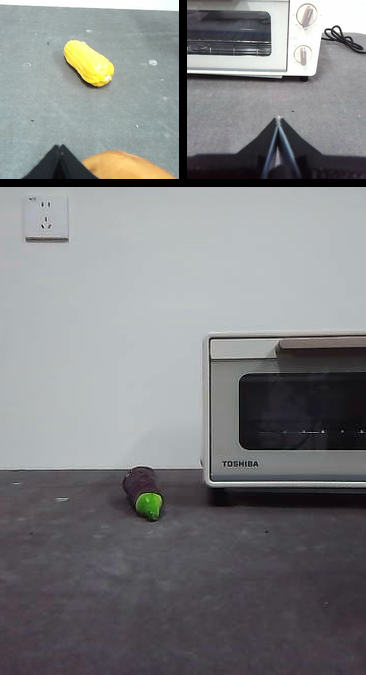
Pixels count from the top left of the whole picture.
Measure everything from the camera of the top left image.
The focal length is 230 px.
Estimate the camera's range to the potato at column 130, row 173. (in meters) 0.14 meters from the camera.
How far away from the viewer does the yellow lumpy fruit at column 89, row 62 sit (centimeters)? 34 centimeters from the camera.
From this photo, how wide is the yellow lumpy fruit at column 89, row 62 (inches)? That'd be about 2 inches.
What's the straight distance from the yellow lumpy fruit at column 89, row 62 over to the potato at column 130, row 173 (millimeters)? They're about 230 millimeters apart.
